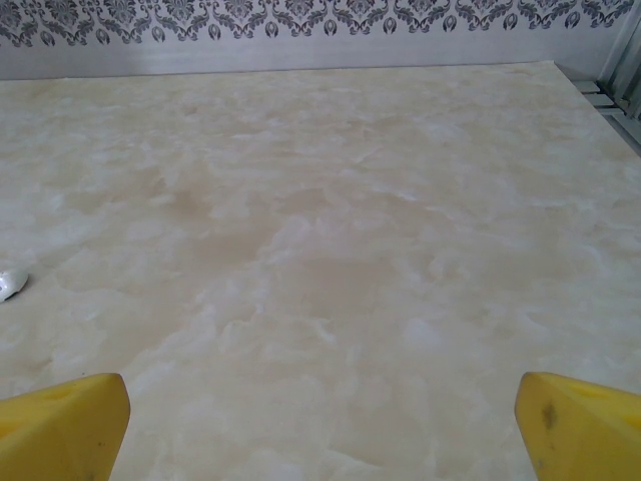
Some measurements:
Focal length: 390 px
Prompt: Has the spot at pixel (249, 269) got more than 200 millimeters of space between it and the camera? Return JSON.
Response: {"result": true}

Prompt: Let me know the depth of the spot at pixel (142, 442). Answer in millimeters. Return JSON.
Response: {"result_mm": 172}

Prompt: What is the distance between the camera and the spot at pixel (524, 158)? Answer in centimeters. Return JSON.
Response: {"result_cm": 30.4}

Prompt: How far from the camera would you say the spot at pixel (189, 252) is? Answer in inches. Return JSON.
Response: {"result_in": 9.9}

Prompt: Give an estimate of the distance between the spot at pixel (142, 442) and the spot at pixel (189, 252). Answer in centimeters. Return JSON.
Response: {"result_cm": 11.4}

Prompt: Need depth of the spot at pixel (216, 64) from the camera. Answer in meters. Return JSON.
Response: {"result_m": 0.431}

